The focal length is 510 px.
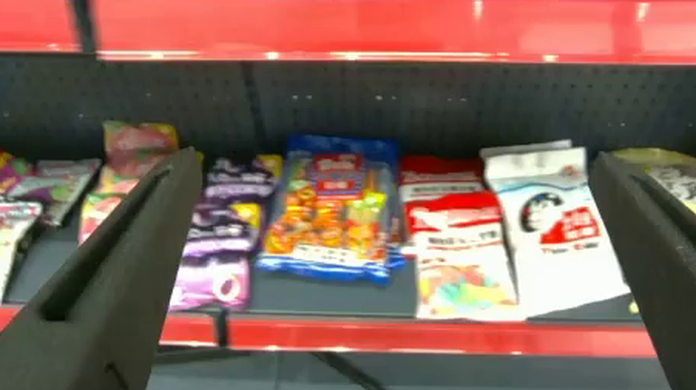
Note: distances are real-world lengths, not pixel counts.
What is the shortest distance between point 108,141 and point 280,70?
0.297 metres

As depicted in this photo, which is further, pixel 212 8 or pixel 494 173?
pixel 494 173

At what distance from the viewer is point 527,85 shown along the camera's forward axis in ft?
2.279

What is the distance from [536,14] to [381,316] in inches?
15.93

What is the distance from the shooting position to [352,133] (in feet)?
2.492

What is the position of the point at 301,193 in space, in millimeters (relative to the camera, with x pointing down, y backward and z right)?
(-1, -686, -61)

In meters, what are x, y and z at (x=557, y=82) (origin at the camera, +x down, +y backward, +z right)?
(-0.155, -0.689, 0.290)

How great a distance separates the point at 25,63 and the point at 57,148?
149mm

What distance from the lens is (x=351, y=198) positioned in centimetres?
68.3

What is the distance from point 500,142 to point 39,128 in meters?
0.708

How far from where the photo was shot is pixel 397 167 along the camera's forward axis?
2.435ft

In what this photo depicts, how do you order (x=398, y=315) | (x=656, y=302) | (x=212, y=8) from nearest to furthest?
(x=656, y=302) < (x=212, y=8) < (x=398, y=315)

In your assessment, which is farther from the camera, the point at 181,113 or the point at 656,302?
the point at 181,113

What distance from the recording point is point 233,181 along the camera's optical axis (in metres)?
0.729

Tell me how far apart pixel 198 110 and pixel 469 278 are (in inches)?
17.75

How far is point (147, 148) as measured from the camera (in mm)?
771

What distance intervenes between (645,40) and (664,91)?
48.4 centimetres

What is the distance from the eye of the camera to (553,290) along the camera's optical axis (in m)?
0.603

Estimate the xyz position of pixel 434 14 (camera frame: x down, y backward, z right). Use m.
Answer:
(-0.104, -0.291, 0.050)

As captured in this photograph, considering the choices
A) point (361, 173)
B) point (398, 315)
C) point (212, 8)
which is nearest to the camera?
point (212, 8)

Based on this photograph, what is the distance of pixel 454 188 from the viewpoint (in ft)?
2.254

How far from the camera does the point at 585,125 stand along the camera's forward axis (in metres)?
0.737

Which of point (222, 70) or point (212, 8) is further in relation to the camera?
point (222, 70)
